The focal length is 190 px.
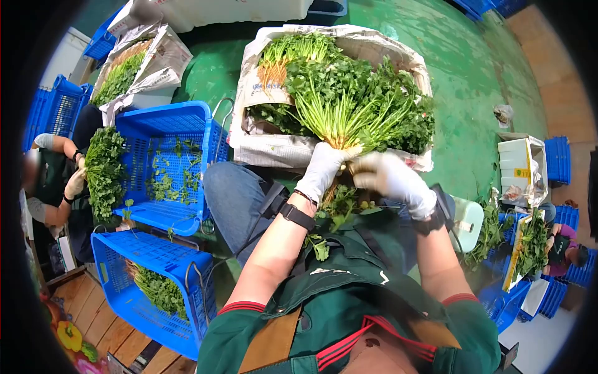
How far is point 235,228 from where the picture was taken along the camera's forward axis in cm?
36.6

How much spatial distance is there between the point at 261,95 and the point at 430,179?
2.809 ft

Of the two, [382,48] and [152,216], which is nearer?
[382,48]

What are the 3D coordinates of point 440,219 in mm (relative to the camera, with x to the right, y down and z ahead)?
(214, 43, 264)

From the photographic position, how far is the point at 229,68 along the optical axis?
0.76m

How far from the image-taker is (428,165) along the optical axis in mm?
498

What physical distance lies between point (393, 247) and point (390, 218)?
10.3cm

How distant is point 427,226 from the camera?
26.5 cm

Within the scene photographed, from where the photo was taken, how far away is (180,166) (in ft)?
2.51

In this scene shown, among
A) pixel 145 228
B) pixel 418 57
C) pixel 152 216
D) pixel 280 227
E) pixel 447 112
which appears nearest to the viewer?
pixel 280 227

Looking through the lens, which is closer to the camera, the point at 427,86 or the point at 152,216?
the point at 427,86

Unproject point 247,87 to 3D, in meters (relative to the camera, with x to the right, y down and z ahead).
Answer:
(-0.166, -0.274, 0.426)

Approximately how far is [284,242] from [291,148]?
0.25 meters

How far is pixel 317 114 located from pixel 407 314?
35.7 cm

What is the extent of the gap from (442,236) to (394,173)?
142 millimetres

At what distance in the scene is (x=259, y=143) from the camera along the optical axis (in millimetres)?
474

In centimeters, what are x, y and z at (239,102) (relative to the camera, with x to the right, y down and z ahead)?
(-19.8, -24.9, 46.0)

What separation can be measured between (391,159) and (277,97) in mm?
296

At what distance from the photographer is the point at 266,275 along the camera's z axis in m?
0.28

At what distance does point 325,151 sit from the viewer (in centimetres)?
35.8

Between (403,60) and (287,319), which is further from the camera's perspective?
(403,60)

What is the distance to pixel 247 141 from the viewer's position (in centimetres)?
47.3

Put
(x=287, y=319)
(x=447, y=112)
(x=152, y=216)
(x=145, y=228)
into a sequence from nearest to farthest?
1. (x=287, y=319)
2. (x=152, y=216)
3. (x=145, y=228)
4. (x=447, y=112)
